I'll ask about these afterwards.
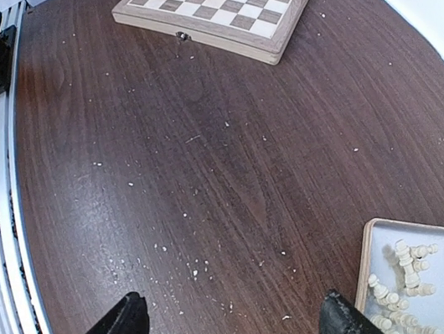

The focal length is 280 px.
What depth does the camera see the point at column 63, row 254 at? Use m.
0.281 m
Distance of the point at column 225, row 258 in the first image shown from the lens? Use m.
0.277 m
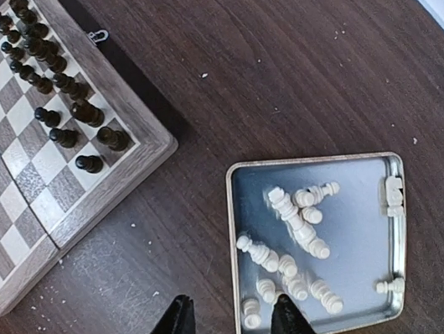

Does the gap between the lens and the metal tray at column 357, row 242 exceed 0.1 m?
Yes
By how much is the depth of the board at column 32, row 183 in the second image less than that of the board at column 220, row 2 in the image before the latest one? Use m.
0.169 m
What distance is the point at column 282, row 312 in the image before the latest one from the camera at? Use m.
0.254 m
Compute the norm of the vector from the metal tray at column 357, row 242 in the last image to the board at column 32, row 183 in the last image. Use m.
0.308 m
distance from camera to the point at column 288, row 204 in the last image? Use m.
0.226 m
